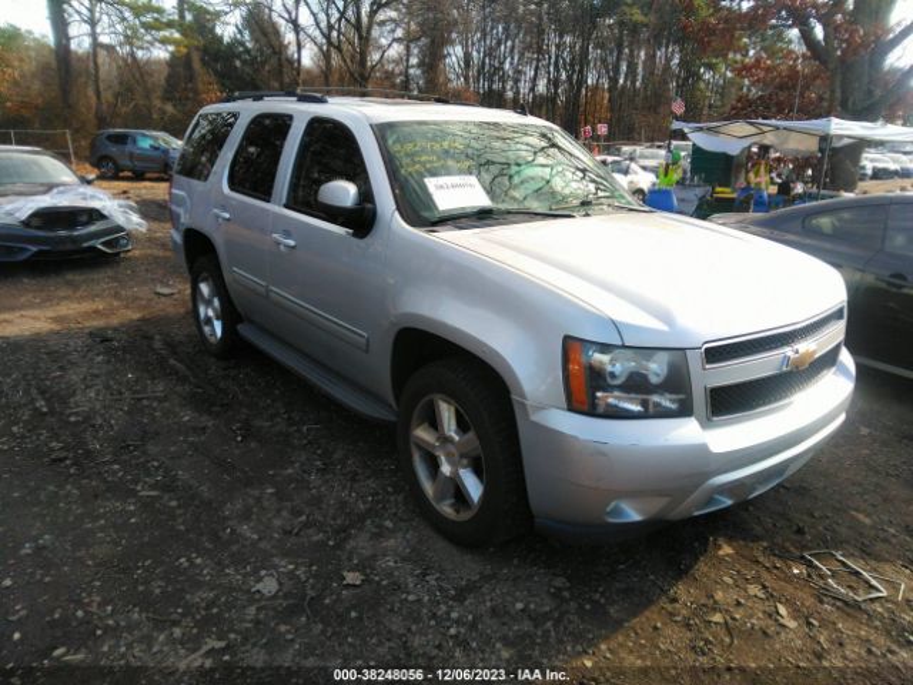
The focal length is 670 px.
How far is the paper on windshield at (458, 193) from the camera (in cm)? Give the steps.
Opposite edges: (423, 180), (492, 204)
True size ≈ 35.4 cm
Size in pixels = sqrt((492 - 423)^2 + (204 - 180)^2) = 73 px
Distance = focal length * true size / size in pixels = 670 * 35.4 / 73 = 324.9 cm
